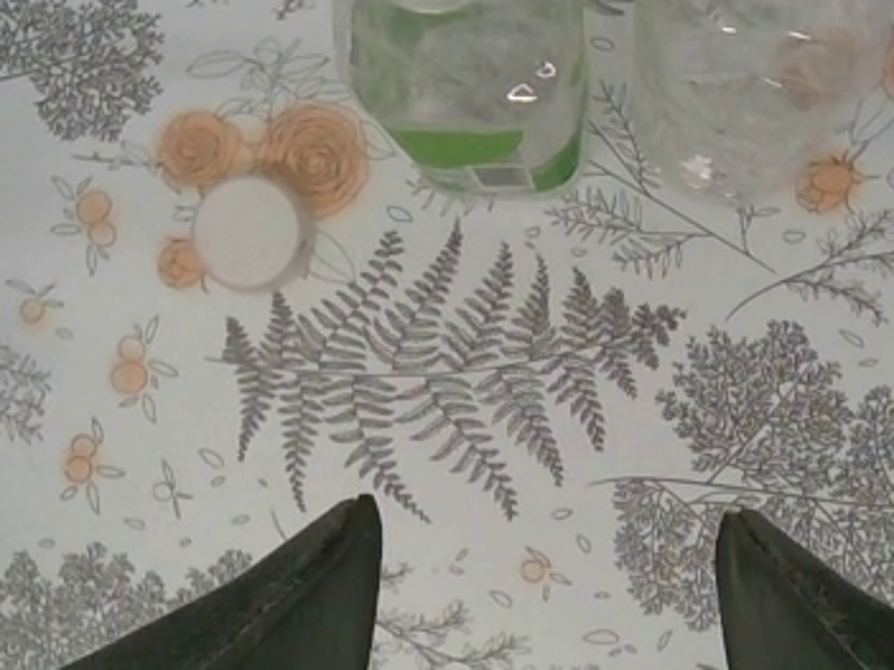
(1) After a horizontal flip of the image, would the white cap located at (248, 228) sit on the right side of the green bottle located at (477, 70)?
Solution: Yes.
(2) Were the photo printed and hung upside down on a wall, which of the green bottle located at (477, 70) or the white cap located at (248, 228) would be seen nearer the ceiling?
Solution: The white cap.
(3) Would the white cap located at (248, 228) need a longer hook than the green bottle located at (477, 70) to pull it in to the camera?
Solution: Yes.
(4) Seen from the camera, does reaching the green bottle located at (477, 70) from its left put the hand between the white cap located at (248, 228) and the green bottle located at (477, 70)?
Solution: Yes.
